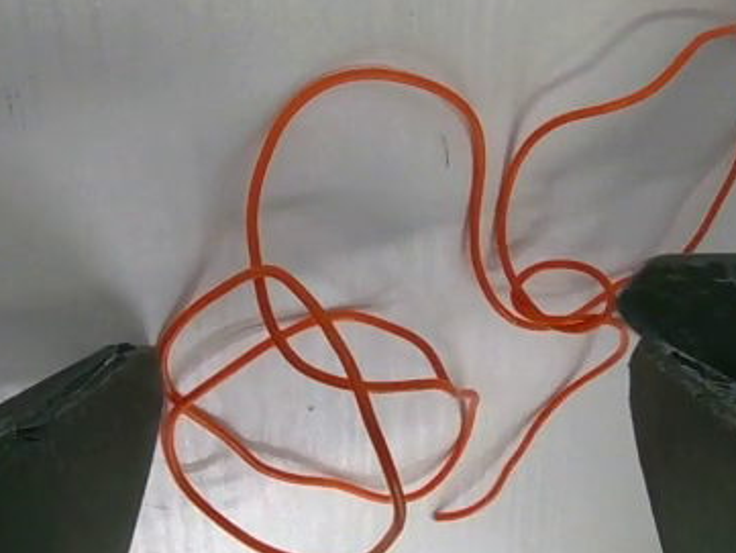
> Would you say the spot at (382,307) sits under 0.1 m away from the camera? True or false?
False.
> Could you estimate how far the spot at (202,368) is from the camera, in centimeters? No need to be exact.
16 cm.
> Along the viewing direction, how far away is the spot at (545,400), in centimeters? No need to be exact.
21 cm.
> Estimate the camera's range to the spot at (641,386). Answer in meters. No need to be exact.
0.14 m.
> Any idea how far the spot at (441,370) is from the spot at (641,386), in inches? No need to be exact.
2 in.
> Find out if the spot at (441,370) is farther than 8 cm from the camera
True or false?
True.
